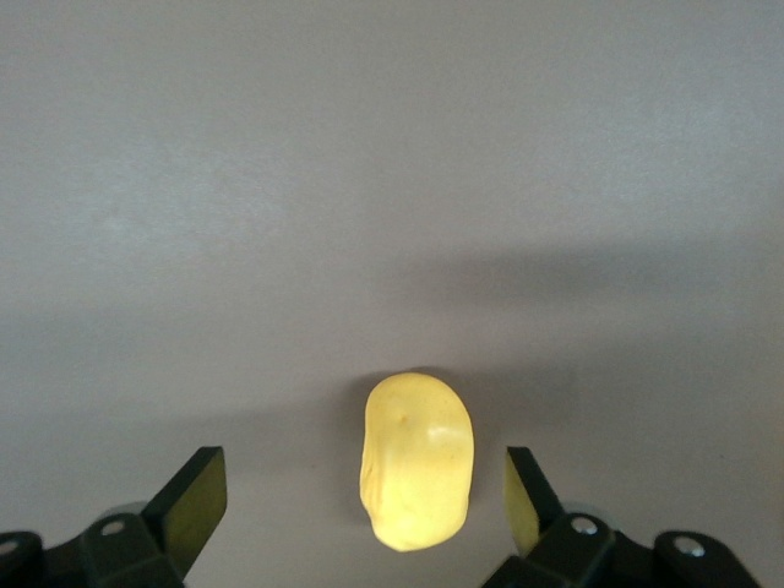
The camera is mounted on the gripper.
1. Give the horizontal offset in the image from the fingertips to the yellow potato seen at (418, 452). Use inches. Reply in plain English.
In the left-right direction, the yellow potato seen at (418, 452) is displaced from the claw by 0.8in to the right.
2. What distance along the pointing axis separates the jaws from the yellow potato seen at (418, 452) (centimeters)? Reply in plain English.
To be level with the yellow potato seen at (418, 452), the gripper must still advance 6.4cm.
